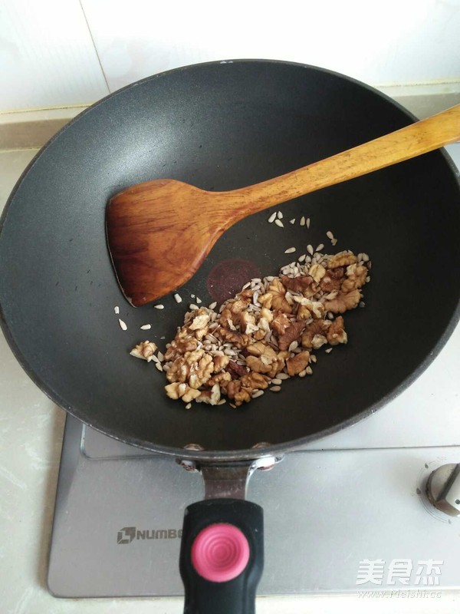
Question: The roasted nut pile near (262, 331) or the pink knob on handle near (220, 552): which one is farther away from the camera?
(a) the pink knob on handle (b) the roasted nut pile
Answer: b

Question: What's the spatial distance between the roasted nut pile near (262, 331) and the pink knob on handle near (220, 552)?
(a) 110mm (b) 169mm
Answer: b

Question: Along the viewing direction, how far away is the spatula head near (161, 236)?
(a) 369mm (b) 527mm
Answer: b

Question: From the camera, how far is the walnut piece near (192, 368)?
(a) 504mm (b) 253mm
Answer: a

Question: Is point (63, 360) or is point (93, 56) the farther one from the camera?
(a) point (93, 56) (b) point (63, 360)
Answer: a

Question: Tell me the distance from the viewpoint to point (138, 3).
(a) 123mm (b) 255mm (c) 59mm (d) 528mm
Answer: d

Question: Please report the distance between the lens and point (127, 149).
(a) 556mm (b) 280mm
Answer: a

